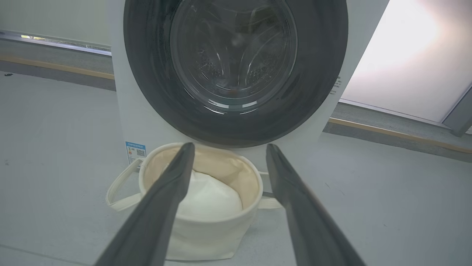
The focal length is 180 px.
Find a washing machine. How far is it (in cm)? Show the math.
Location: (233, 68)
Endpoints: (116, 88), (344, 88)
Size in pixels = 344 - 116 = 228 px
Real size ≈ 61.4 cm
Depth = focal length · real size / size in pixels = 180 · 61.4 / 228 = 48.5 cm
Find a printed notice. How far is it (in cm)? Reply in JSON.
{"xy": [135, 149], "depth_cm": 63.6}
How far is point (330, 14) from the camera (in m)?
0.353
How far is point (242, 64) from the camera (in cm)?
49.0
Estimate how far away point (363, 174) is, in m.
0.956
